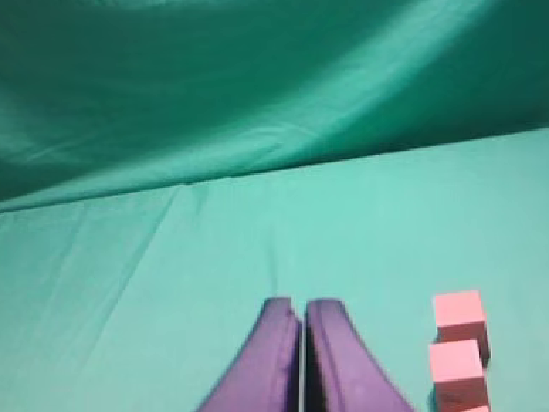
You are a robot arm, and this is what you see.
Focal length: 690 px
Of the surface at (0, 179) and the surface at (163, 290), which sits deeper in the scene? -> the surface at (0, 179)
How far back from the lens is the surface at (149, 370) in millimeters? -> 535 mm
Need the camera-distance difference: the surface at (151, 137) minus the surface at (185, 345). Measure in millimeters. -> 275 mm
